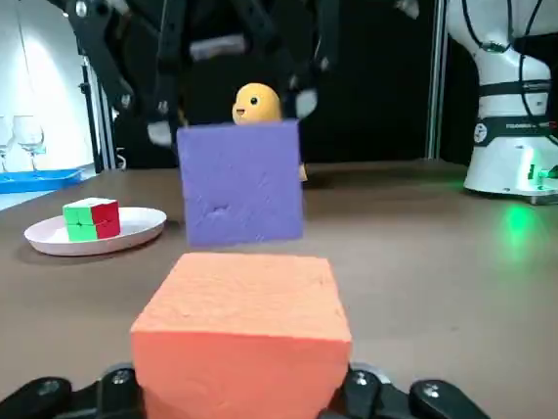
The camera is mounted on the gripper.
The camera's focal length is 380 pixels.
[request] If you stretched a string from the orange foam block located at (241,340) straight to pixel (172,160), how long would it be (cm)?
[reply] 132.9
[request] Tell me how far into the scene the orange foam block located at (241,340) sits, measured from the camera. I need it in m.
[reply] 0.100
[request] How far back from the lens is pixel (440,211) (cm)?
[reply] 63.1
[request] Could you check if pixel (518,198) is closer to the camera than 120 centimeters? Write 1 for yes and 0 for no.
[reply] 1
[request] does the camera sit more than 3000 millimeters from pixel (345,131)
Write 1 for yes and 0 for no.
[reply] 0
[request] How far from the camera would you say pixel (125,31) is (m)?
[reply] 0.259
